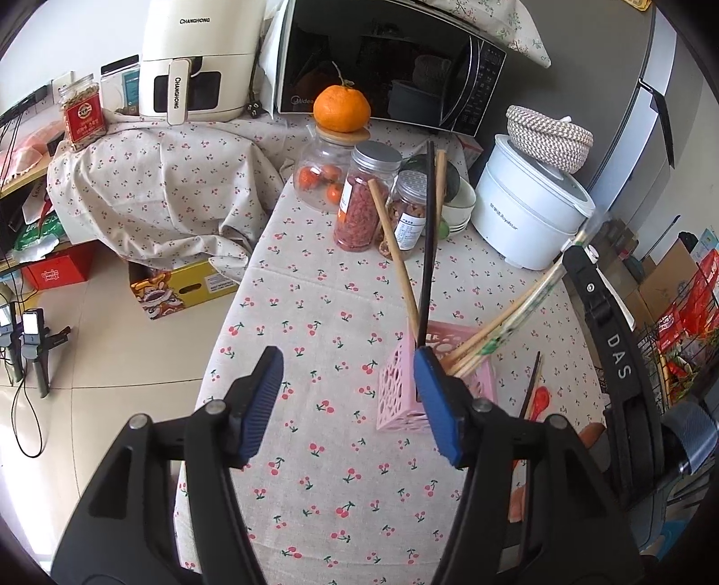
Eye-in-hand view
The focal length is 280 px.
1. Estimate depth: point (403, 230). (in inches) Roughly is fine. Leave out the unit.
14
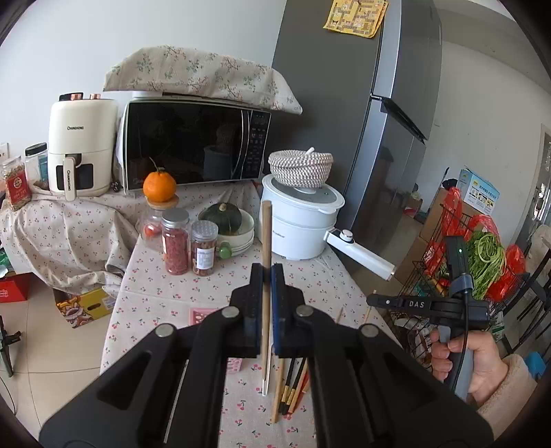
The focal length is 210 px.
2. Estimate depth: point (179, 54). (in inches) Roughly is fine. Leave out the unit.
15
